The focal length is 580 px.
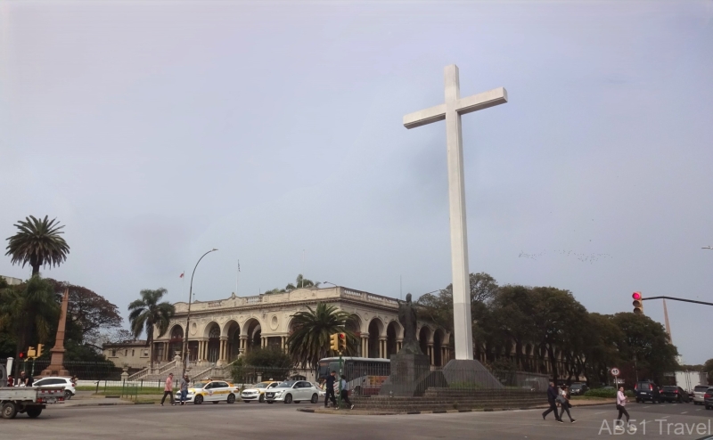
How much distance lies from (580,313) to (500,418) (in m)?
42.2

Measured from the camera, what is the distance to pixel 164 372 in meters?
59.9

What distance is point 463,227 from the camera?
30297 mm

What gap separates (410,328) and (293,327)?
35941mm

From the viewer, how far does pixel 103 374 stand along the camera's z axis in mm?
57125

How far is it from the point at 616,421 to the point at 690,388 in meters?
51.6

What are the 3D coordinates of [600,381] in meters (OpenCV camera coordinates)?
(32.65, 21.67, 77.56)

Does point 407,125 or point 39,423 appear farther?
point 407,125

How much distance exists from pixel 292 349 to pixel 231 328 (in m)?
21.1

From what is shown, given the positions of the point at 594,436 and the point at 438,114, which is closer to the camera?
the point at 594,436

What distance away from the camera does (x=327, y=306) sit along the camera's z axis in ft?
185

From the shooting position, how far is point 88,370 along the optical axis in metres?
57.0

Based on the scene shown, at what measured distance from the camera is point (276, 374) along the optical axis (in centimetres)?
5156

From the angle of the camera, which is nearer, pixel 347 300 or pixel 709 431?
pixel 709 431

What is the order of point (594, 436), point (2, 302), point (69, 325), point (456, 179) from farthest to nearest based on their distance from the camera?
point (69, 325) > point (2, 302) > point (456, 179) > point (594, 436)

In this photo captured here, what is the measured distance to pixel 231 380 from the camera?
53.2 metres

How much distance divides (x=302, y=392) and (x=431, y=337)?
35.3 metres

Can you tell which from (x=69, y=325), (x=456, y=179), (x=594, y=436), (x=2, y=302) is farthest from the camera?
(x=69, y=325)

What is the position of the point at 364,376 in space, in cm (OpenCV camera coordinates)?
(49, 911, 3372)

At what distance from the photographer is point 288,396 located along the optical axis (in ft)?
112

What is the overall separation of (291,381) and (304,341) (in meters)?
14.3

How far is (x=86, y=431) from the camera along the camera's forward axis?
47.7 ft

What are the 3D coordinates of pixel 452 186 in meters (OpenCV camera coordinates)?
(5.10, -1.78, 30.84)
